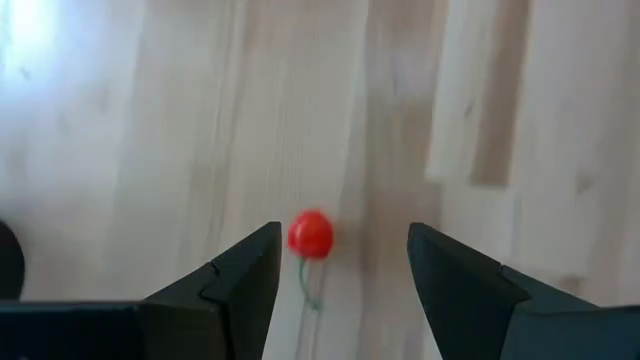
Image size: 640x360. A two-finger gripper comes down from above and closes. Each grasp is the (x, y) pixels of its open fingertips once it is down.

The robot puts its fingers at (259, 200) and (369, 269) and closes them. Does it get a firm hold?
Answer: Yes

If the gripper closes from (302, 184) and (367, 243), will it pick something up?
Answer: No

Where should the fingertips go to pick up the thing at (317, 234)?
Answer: [[283, 203], [345, 265]]

